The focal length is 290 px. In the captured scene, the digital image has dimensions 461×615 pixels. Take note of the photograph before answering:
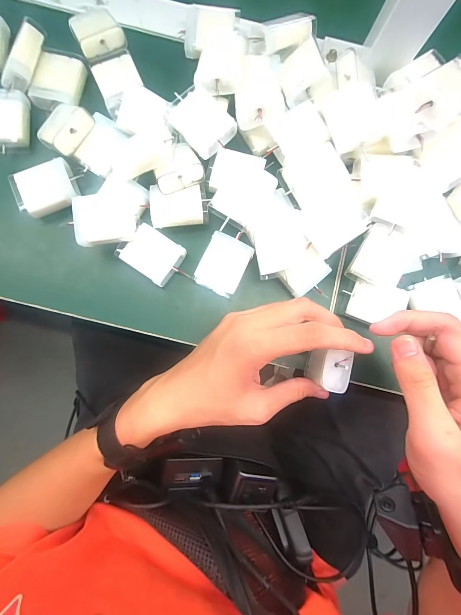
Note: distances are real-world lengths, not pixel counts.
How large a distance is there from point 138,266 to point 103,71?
19.1 centimetres

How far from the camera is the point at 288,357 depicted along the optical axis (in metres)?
0.283

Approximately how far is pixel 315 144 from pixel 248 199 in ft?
0.243

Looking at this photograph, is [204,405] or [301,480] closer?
[204,405]

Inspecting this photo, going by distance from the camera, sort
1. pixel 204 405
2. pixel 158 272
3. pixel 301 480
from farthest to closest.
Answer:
pixel 301 480, pixel 158 272, pixel 204 405

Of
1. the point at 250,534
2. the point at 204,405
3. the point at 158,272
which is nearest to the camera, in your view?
the point at 204,405

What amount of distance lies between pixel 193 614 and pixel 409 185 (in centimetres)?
40.5

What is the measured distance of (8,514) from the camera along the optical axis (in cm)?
27.1

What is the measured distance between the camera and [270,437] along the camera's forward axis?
42.9 cm

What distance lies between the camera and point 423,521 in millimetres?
229

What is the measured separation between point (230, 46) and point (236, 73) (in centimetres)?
3.1

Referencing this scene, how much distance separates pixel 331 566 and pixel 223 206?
0.446 meters

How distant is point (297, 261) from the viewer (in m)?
0.256

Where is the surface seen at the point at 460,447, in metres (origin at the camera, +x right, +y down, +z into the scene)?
(0.131, 0.080, 0.166)

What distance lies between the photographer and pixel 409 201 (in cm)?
25.8

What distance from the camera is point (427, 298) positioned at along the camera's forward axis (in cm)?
27.3

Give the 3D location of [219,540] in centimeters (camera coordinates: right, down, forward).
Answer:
(-1.1, 23.1, 28.8)

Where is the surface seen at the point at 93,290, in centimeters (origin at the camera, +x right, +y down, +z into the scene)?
(-12.9, -1.6, 27.4)

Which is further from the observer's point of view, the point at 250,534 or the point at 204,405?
the point at 250,534

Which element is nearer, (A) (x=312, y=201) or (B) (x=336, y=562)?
(A) (x=312, y=201)

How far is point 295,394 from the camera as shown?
0.788 ft

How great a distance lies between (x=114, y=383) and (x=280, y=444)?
25.2cm

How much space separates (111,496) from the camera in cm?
34.9
